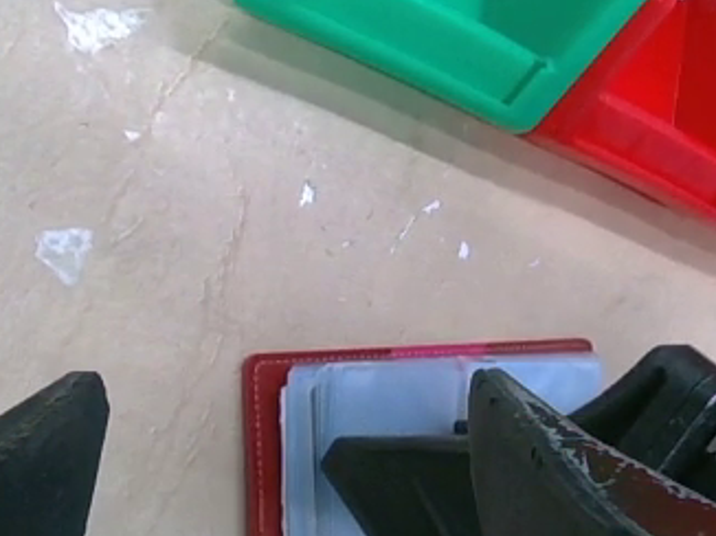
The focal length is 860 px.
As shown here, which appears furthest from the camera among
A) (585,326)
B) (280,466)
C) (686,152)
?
(585,326)

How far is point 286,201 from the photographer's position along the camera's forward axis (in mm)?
290

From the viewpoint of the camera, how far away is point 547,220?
0.357m

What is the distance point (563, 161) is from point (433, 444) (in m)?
0.172

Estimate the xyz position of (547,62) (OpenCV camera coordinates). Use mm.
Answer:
(66, -71, 297)

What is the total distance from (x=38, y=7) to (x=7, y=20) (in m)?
0.010

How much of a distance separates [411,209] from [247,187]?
68 millimetres

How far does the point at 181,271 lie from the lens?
10.56 inches

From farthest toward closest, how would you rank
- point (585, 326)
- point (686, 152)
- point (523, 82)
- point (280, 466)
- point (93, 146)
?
point (585, 326) → point (686, 152) → point (523, 82) → point (280, 466) → point (93, 146)

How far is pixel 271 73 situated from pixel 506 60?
8.0 cm

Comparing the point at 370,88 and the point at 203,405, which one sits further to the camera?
the point at 370,88

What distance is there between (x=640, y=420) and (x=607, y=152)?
0.555 ft

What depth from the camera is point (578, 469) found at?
10.0 cm

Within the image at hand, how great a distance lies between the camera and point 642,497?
9.1cm

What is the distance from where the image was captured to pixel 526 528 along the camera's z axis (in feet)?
0.363

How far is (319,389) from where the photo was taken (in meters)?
0.280

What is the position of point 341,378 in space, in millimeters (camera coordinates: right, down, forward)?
(-6, 37, 285)

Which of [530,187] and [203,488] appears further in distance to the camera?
[530,187]

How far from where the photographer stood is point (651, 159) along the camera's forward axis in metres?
0.340

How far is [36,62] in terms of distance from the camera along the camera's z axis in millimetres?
247

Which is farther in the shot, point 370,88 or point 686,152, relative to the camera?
point 686,152

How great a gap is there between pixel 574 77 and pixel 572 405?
0.410 feet

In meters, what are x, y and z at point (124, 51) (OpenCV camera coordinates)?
(-0.073, -0.067, 0.262)
